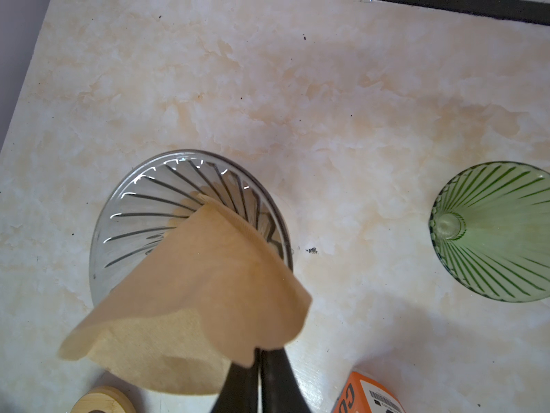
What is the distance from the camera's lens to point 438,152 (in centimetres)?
26.6

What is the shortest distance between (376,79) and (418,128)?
72 mm

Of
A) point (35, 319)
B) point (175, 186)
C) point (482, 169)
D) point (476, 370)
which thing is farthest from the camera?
point (35, 319)

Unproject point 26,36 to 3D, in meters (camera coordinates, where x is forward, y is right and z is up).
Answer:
(0.376, -0.458, 0.294)

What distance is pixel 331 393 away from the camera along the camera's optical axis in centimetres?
27.3

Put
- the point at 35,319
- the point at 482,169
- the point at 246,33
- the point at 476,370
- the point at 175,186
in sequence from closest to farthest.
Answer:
1. the point at 175,186
2. the point at 482,169
3. the point at 476,370
4. the point at 246,33
5. the point at 35,319

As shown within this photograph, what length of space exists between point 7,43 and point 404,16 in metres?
0.632

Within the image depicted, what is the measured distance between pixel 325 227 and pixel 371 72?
181 mm

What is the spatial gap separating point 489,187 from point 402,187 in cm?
7.5

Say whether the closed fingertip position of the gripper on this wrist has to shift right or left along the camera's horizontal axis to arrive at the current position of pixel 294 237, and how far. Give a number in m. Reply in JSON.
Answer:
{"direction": "right", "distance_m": 0.031}

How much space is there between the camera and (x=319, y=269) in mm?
278

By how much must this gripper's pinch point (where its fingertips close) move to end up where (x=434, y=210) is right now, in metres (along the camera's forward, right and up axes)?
(0.096, 0.133, 0.044)

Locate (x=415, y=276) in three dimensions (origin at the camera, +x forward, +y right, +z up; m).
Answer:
(0.265, 0.150, -0.070)

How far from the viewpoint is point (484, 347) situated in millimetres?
255

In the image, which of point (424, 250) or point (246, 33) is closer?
point (424, 250)

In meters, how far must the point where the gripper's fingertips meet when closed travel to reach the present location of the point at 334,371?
0.229

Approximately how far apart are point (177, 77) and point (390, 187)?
312 mm

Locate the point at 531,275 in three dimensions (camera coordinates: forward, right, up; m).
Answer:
(0.188, 0.188, -0.047)

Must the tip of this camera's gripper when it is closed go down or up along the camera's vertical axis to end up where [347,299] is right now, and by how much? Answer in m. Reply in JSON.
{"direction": "down", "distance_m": 0.051}

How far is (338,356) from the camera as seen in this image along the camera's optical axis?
273 mm

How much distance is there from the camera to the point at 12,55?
368 millimetres

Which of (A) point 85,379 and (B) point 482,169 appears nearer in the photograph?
(B) point 482,169

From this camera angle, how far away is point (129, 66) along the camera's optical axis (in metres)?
0.325

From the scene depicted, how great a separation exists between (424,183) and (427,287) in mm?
105

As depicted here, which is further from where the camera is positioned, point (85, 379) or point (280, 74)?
point (85, 379)

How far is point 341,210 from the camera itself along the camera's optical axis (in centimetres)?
27.7

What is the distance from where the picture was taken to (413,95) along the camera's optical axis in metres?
0.271
